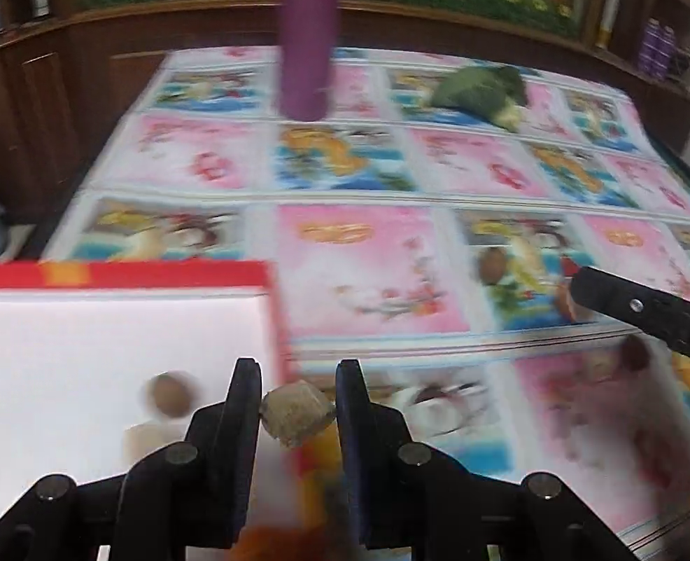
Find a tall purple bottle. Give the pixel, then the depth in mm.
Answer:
(309, 17), 365 mm

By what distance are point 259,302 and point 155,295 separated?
63 millimetres

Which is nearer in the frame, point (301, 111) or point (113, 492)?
point (113, 492)

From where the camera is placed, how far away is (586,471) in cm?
20.3

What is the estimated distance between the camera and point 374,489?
7.8cm

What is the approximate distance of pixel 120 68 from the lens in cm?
112.4

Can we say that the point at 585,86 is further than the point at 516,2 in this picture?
No

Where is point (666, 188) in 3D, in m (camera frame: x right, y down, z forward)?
(0.460, -0.121, 0.476)

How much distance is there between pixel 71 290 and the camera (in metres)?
0.22

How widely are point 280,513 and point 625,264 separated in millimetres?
353

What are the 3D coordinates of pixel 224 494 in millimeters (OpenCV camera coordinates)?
(-22, 42, 74)

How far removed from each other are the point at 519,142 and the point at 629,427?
14.39 inches

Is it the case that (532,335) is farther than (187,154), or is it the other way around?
(187,154)

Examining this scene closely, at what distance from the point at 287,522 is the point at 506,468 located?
0.12 m

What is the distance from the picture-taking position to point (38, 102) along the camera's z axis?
1060 millimetres

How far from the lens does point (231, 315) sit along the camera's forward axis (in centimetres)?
24.6

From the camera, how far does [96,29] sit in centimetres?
101.1

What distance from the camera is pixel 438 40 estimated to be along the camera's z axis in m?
1.19

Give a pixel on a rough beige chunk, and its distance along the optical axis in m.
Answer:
(294, 412), 0.118 m
